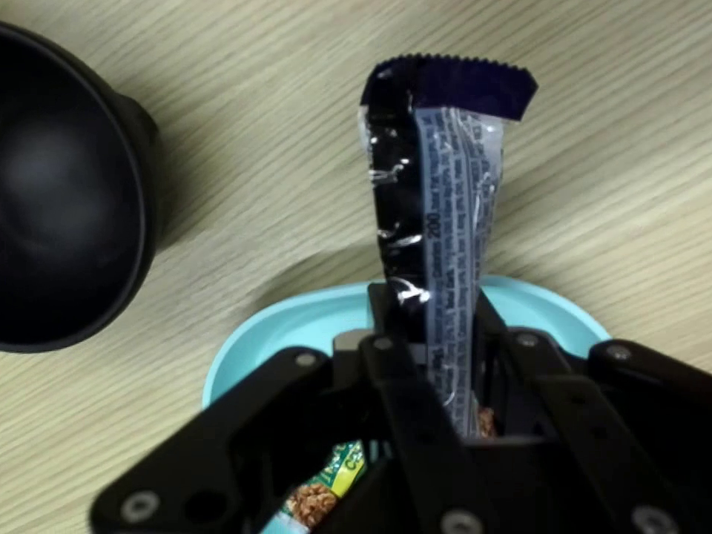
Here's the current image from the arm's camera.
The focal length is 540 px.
Prompt: What's the distance from my viewpoint to the spot at pixel (101, 455)?
Response: 290mm

Prompt: Estimate the distance from the camera to the spot at pixel (72, 133).
Response: 232mm

Prompt: Depth reading at the spot at pixel (27, 96)?
Response: 219mm

Prompt: Is it the case that the spot at pixel (564, 69) is closer to the camera than the spot at pixel (402, 394)?
Response: nope

Prompt: Check: the spot at pixel (190, 393) nearer than 140mm to camera?
Response: nope

Prompt: Compute the depth of the spot at pixel (173, 101) in camera coordinates.
Response: 233mm

